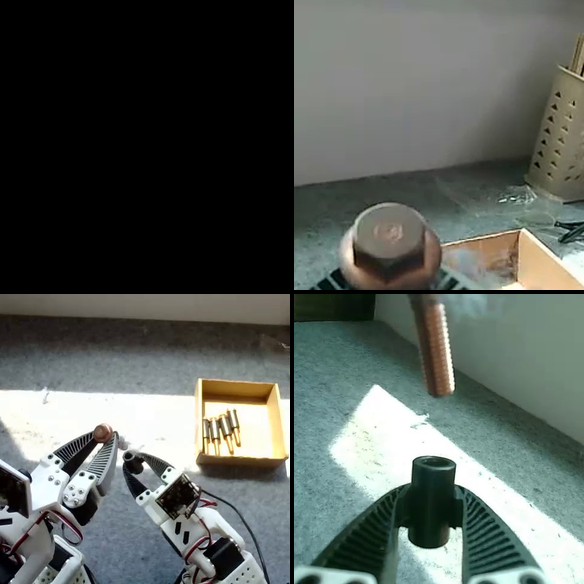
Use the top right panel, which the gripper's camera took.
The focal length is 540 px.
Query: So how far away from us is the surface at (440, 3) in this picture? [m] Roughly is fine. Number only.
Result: 0.59
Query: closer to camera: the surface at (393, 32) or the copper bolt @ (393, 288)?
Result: copper bolt @ (393, 288)
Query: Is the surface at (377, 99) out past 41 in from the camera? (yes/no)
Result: No
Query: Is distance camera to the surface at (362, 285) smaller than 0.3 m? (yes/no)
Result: Yes
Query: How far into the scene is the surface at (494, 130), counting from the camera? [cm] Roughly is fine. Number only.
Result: 73
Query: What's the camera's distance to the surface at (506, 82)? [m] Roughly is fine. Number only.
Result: 0.70
